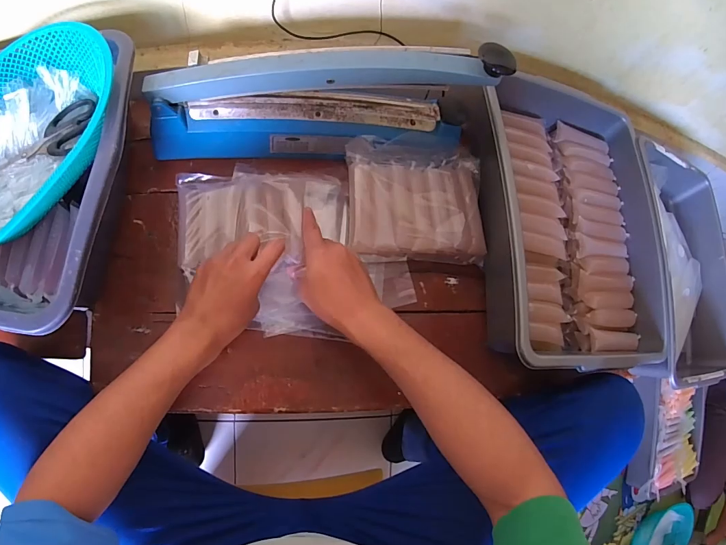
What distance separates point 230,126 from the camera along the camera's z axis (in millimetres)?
464

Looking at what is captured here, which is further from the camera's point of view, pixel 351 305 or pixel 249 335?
pixel 249 335

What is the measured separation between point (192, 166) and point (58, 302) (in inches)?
10.81

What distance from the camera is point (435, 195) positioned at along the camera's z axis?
0.53 m

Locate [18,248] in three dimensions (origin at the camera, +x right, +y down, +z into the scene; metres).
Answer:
(-0.387, -0.037, 0.362)

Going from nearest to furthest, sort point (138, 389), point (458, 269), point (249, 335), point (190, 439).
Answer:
1. point (138, 389)
2. point (249, 335)
3. point (458, 269)
4. point (190, 439)

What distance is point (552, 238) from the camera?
1.770 ft

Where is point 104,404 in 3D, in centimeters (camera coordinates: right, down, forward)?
(-22.2, 11.6, 30.4)

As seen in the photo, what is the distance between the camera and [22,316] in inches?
11.17

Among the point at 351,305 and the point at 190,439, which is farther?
the point at 190,439

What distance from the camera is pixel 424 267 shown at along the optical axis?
54.4cm

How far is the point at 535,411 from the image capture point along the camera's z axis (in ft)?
1.61

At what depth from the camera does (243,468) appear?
27.13 inches

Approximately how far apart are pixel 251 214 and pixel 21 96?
0.33 m

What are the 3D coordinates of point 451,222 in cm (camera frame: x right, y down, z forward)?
(11.4, -6.3, 52.3)

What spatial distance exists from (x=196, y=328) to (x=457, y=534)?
40.2cm

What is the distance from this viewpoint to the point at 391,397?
0.51 metres

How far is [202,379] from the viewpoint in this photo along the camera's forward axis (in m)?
0.45

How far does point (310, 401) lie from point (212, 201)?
0.27m

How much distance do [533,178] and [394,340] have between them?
0.32 metres

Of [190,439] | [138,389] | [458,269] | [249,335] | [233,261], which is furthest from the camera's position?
[190,439]

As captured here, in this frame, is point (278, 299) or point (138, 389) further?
point (278, 299)

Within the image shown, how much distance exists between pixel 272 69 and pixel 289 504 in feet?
1.68
